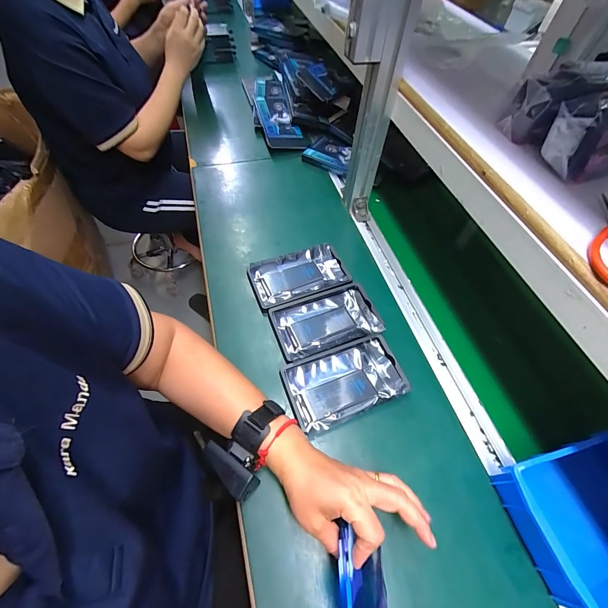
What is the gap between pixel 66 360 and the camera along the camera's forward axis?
0.22 meters

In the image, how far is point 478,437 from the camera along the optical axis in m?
0.41

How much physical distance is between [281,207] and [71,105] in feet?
1.59

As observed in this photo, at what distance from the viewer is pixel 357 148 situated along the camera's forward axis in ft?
1.75

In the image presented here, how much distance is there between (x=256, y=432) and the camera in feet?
1.07

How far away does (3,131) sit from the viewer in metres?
1.01

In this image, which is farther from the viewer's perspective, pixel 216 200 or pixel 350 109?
pixel 350 109

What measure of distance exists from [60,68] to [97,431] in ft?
2.36

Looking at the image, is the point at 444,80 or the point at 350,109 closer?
the point at 444,80

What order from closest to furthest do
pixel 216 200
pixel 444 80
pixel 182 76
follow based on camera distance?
1. pixel 444 80
2. pixel 216 200
3. pixel 182 76

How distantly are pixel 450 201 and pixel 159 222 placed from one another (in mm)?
840

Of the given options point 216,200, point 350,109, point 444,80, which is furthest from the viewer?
point 350,109

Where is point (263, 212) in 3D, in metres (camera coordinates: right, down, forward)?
(-0.081, -0.183, 0.615)

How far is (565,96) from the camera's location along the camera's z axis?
0.31m

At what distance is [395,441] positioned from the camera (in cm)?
39.3

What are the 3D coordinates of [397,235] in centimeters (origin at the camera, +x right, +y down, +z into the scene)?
(20.8, -15.2, 68.4)

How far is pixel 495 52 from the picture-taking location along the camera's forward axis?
0.47 meters

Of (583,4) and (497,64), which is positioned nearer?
(583,4)

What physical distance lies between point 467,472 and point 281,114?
31.21 inches

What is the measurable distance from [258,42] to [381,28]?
0.80 metres

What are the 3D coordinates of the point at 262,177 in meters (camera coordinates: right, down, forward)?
(-0.091, -0.278, 0.673)

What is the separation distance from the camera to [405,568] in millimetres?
323

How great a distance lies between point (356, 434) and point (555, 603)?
24.6 cm
